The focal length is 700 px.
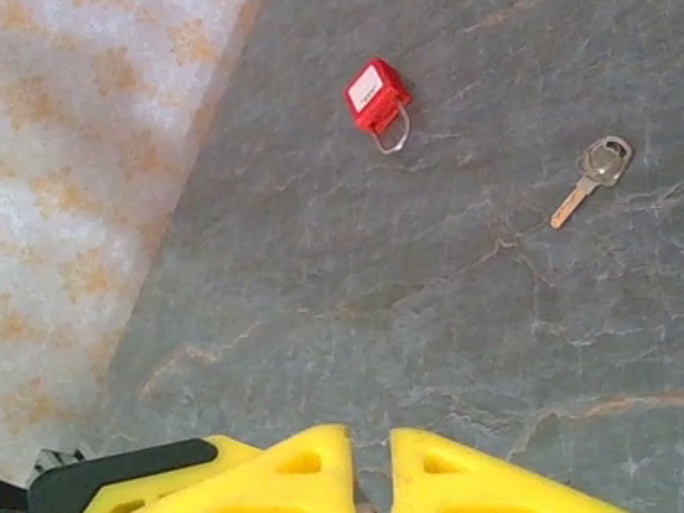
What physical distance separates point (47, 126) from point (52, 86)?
4.1 centimetres

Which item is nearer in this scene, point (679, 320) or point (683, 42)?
point (679, 320)

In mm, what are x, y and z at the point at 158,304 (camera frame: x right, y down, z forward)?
(-171, 43, 670)

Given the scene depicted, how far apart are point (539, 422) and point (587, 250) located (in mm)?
81

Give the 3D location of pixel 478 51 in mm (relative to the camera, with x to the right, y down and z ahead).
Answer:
(87, -131, 436)

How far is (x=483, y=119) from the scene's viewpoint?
410 mm

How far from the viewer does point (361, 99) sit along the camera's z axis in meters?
0.484

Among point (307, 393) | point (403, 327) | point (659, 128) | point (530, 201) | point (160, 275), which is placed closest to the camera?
point (659, 128)

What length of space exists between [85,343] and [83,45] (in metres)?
0.315

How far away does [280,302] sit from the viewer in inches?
20.01

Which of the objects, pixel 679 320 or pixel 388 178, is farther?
pixel 388 178

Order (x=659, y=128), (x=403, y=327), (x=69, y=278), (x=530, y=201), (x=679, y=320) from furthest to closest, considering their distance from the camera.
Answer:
(x=69, y=278), (x=403, y=327), (x=530, y=201), (x=659, y=128), (x=679, y=320)

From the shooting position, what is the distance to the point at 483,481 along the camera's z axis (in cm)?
7.6

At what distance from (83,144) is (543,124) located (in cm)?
53.4

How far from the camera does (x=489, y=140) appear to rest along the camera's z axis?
1.311 ft

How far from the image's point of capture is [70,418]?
2.514ft

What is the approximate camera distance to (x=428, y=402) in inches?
14.47

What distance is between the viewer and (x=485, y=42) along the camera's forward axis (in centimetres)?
43.4

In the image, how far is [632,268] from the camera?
11.85 inches

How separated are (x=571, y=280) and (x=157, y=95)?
23.04 inches

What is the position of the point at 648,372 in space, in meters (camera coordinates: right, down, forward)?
(0.124, 0.047, 0.280)

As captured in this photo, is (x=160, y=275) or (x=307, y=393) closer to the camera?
(x=307, y=393)

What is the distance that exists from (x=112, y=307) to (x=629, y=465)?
0.621 m
